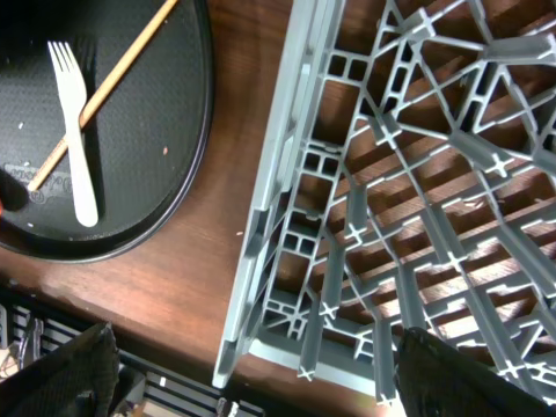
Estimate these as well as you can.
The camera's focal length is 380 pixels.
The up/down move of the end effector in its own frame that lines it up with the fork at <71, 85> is 3.5 centimetres up.
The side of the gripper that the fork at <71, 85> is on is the left.
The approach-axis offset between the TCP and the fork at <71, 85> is 25.6 centimetres.
